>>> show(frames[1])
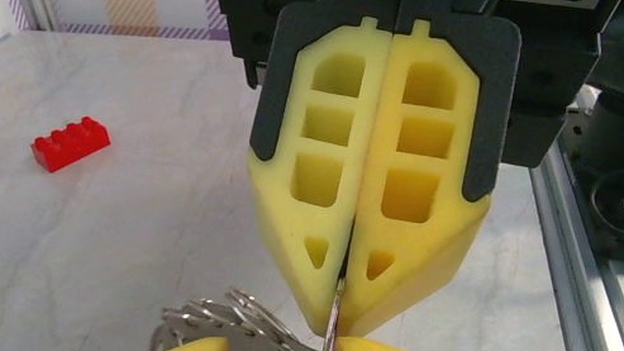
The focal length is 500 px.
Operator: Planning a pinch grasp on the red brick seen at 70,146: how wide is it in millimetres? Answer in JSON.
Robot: {"result_mm": 36}
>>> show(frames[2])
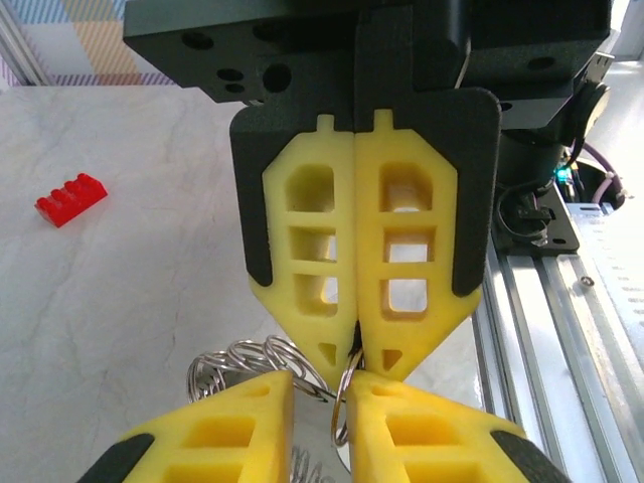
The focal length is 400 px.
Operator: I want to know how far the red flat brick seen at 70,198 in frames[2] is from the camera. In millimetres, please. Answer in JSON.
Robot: {"result_mm": 422}
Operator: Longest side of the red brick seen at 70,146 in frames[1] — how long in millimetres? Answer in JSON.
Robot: {"result_mm": 67}
